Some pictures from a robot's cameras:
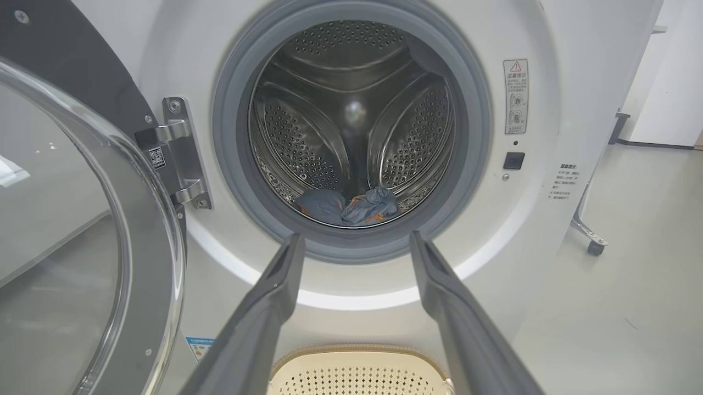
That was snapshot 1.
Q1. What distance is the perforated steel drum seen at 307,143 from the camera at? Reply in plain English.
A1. Its depth is about 545 mm.

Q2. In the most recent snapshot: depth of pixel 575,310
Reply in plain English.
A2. I'd estimate 756 mm.

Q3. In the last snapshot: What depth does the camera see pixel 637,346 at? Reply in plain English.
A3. Depth: 666 mm.

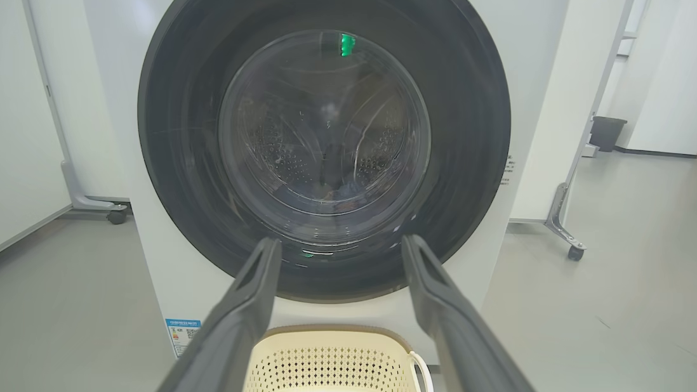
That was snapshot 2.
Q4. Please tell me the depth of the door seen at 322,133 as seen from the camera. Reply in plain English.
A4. The door seen at 322,133 sits about 425 mm away.

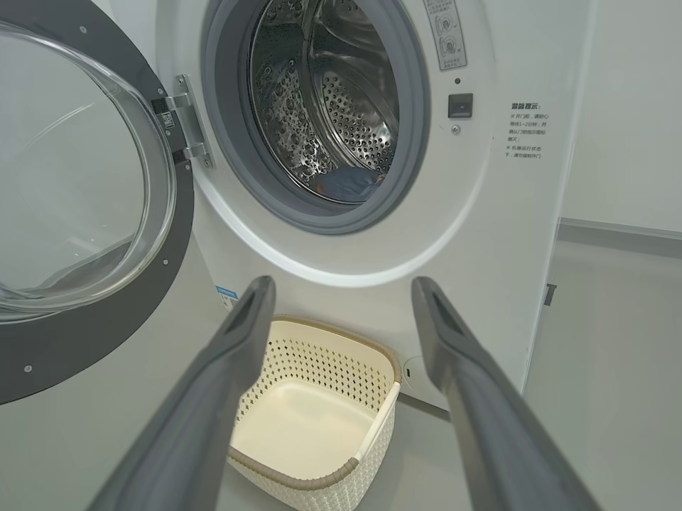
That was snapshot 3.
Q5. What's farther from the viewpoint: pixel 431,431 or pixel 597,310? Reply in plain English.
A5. Pixel 597,310 is more distant.

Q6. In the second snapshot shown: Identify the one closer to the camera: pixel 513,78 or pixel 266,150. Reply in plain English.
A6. That would be pixel 513,78.

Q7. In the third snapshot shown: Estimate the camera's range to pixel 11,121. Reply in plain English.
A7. Around 330 mm.

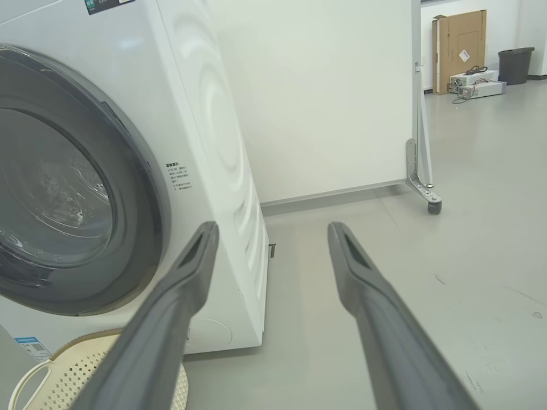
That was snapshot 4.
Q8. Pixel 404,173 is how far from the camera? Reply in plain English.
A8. The camera is 1097 mm from pixel 404,173.

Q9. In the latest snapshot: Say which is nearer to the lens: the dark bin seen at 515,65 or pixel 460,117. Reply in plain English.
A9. It looks like pixel 460,117 is nearer.

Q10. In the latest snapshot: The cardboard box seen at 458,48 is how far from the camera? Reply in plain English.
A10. Around 2968 mm.

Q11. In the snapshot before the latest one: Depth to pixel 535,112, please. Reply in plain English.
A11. Looks like 292 mm.

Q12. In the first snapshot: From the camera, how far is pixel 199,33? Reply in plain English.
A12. Roughly 233 mm.

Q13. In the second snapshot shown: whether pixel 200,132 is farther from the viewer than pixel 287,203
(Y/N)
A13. N

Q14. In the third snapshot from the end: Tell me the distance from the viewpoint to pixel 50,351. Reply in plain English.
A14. It's 476 mm away.

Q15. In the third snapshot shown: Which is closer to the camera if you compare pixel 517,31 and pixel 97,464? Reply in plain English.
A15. Pixel 517,31 is closest.

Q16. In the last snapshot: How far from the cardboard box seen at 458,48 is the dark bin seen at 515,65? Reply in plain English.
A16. Approximately 555 mm.

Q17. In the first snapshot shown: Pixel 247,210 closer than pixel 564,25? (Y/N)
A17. N

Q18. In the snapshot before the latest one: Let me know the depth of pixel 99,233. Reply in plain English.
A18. Pixel 99,233 sits about 399 mm away.

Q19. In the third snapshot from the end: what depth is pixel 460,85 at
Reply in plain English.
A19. Pixel 460,85 sits about 356 mm away.

